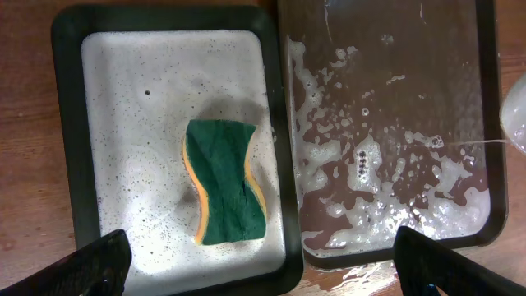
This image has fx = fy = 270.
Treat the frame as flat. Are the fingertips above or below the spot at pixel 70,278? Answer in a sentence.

In the frame, the fingertips are above the spot at pixel 70,278.

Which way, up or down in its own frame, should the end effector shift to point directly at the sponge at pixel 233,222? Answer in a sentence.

In the tool frame, the vertical direction toward the sponge at pixel 233,222 is down.

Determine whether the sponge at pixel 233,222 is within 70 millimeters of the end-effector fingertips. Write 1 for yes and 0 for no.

0

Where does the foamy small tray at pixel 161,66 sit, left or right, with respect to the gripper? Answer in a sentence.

To grasp the foamy small tray at pixel 161,66, the jaws have to slide left.

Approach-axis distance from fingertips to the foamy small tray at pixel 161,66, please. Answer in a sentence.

Along where the gripper points, the separation between its tips and the foamy small tray at pixel 161,66 is 205 millimeters.

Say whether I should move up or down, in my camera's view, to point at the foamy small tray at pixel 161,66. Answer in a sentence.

In the camera picture, the vertical way to aim at the foamy small tray at pixel 161,66 is up.

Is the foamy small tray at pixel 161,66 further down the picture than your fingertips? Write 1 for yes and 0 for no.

0.

